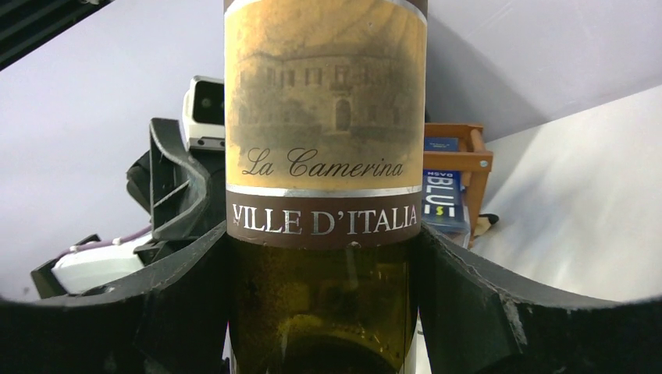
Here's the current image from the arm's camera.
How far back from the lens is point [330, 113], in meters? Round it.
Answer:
From where the picture was taken, point [330, 113] is about 0.09 meters away.
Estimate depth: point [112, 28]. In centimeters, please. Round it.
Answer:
In this image, the depth of point [112, 28] is roughly 75 centimeters.
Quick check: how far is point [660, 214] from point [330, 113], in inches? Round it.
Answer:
The vector from point [660, 214] to point [330, 113] has a length of 17 inches.
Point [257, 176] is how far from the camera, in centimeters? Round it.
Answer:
The camera is separated from point [257, 176] by 10 centimeters.
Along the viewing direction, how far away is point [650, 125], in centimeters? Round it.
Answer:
Measured from the camera, point [650, 125] is 45 centimeters away.
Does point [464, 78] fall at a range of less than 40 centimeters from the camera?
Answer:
nope
